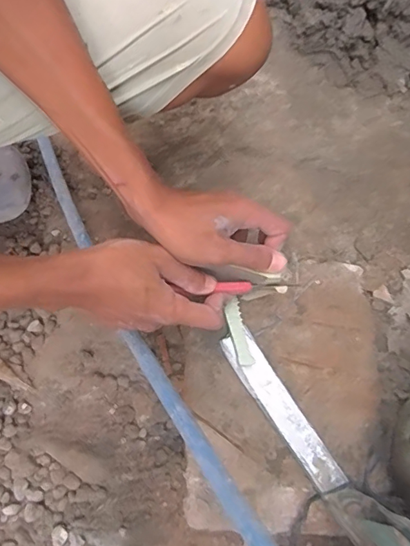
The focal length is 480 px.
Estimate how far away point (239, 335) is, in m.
0.484
